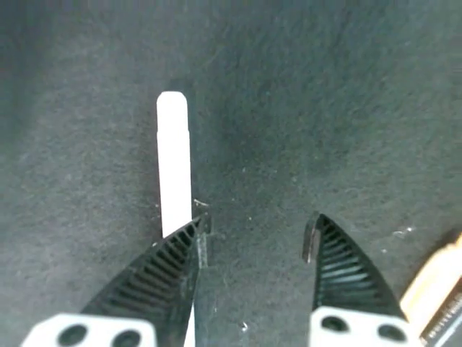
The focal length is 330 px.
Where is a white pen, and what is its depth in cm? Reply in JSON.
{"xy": [172, 158], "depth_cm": 15.5}
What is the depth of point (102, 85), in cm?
14.3
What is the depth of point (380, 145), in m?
0.163
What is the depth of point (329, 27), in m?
0.146
